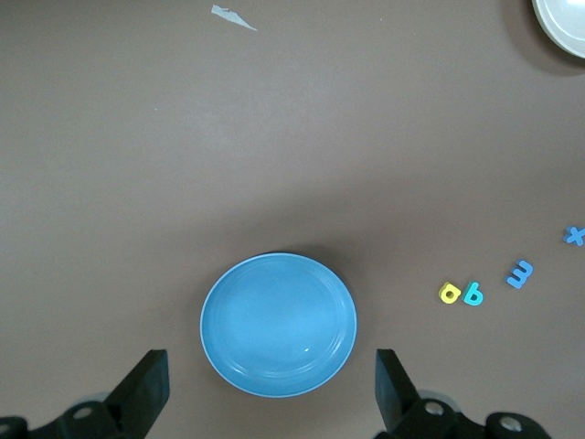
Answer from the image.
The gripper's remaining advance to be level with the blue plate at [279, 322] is 295 mm.
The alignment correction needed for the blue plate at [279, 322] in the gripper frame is 11 mm to the left and 94 mm down.
